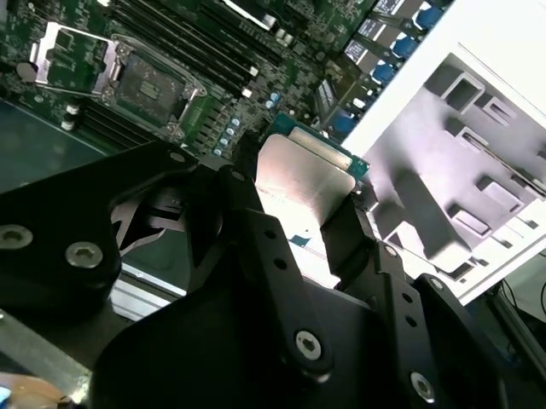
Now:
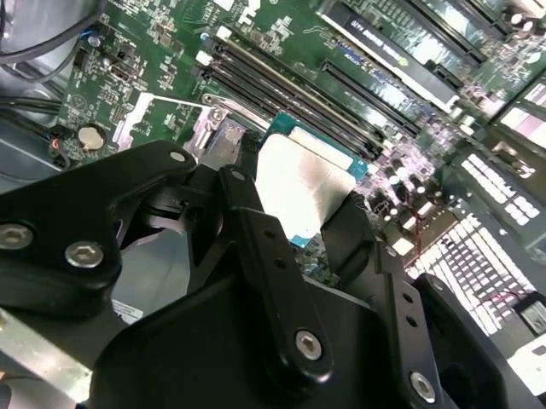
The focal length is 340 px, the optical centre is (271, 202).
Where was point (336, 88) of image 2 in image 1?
[213, 27]
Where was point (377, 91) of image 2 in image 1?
[246, 30]
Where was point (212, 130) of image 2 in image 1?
[122, 65]
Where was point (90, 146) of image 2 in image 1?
[26, 79]
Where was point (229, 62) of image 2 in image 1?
[128, 6]
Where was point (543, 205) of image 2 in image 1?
[338, 97]
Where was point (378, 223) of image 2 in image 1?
hidden
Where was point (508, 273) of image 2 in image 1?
hidden
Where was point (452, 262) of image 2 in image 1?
hidden
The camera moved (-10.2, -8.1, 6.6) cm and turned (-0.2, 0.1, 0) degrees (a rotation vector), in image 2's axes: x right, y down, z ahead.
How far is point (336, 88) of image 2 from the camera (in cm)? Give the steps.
In image 1: (213, 27)
Lens distortion: small
Corrected for the turn = (213, 27) rotated by (0.2, -0.1, 0) degrees = (212, 25)
Shift in x = 212 - 336 = -124 px
Pixels from centre = 212 - 271 = -59 px
Depth = (focal length * move right - pixels from centre * move ahead) / shift = (340 * (-10.2) - (-59) * 6.6) / (-124) = (-3468 - (-389.4)) / (-124) = -3078.6 / (-124) = 24.8 cm
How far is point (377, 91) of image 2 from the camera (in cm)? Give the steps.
In image 1: (246, 30)
Lens distortion: small
Corrected for the turn = (246, 30) rotated by (0.2, -0.1, 0) degrees = (245, 28)
Shift in x = 245 - 377 = -132 px
Pixels from centre = 245 - 271 = -26 px
Depth = (focal length * move right - pixels from centre * move ahead) / shift = (340 * (-10.2) - (-26) * 6.6) / (-132) = (-3468 - (-171.6)) / (-132) = -3296.4 / (-132) = 25.0 cm
